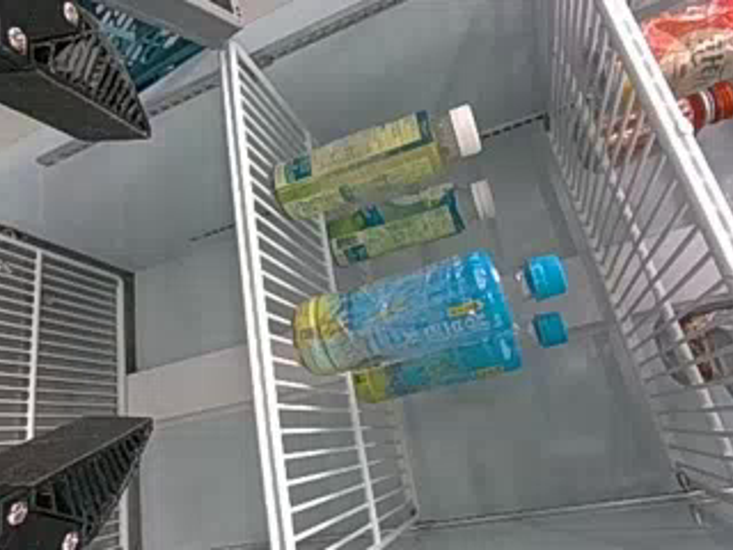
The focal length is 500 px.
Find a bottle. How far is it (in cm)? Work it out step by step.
Pixel: (365, 168)
Edge pixels: (278, 197), (476, 131)
Size in pixels = √((476 - 278)² + (197 - 131)²) = 209 px
Actual size ≈ 17.4 cm
Depth = focal length × actual size / size in pixels = 500 × 17.4 / 209 = 41.6 cm
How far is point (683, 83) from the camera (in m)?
0.373
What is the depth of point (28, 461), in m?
0.121
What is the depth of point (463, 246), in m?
0.681
